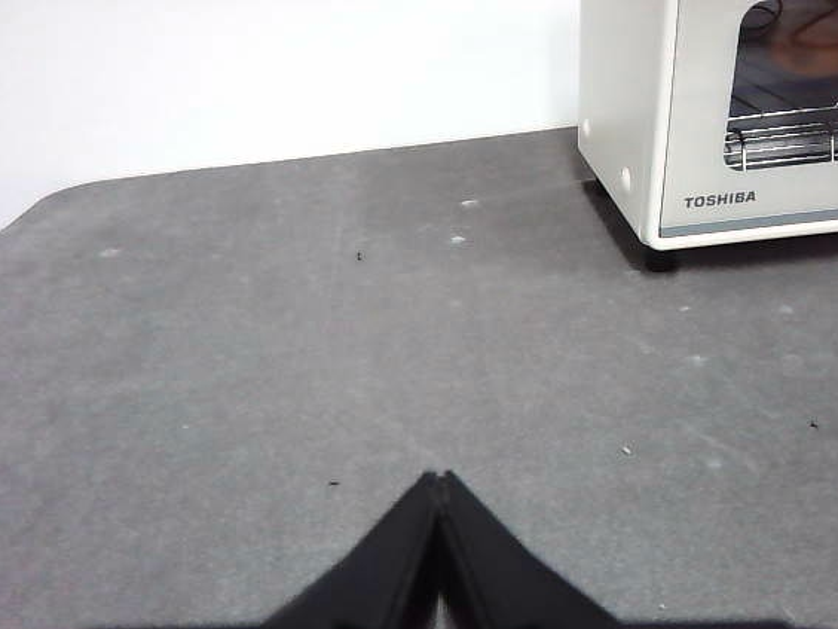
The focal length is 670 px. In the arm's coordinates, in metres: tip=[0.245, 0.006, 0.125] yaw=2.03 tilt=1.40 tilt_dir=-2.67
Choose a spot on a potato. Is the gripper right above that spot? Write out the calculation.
Potato: pixel (820, 48)
Spot straight below the gripper: below the picture
Error right in the picture ≈ 0.199 m
Error up in the picture ≈ 0.290 m
Picture right, in the arm's axes = (cos(yaw), sin(yaw)) = (cos(2.03), sin(2.03)) = (-0.443, 0.896)
Picture up, in the arm's axes = (-sin(yaw), cos(yaw)) = (-0.896, -0.443)
Move = error right × picture right + error up × picture up = 0.199 × (-0.443, 0.896) + 0.290 × (-0.896, -0.443) = (-0.348, 0.050) m
Target = tip + move = (0.245, 0.006) + (-0.348, 0.050) = (-0.103, 0.056) m
Length of the move = √((-0.348)² + 0.050²) = 0.352 m
Lined up (within 0.02 m)? 0.352 ≥ 0.02, so no
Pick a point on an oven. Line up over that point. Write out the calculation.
Oven: pixel (626, 106)
Spot straight below the gripper: below the picture
Error right in the picture ≈ 0.116 m
Error up in the picture ≈ 0.351 m
Picture right, in the arm's axes = (cos(yaw), sin(yaw)) = (cos(2.03), sin(2.03)) = (-0.443, 0.896)
Picture up, in the arm's axes = (-sin(yaw), cos(yaw)) = (-0.896, -0.443)
Move = error right × picture right + error up × picture up = 0.116 × (-0.443, 0.896) + 0.351 × (-0.896, -0.443) = (-0.366, -0.052) m
Target = tip + move = (0.245, 0.006) + (-0.366, -0.052) = (-0.121, -0.046) m
Length of the move = √((-0.366)² + (-0.052)²) = 0.370 m
Lined up before moving (within 0.02 m)? 0.370 ≥ 0.02, so no
